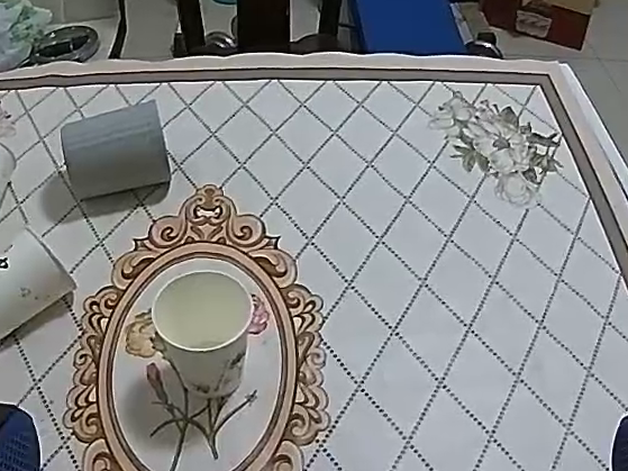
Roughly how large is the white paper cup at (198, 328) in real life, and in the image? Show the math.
Real size: about 9.2 cm
Edges: (188, 389), (209, 270)
Apparent size = sqrt((209 - 188)^2 + (389 - 270)^2) = 121 px
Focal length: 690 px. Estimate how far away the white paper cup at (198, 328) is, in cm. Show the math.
Depth = focal length * real size / apparent size = 690 * 9.2 / 121 = 52.5 cm
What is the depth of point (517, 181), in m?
0.730
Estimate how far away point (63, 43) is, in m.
1.405
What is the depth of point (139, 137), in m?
0.648
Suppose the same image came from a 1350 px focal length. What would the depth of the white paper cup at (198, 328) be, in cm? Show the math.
Depth = focal length * real size / apparent size = 1350 * 9.2 / 121 = 102.6 cm
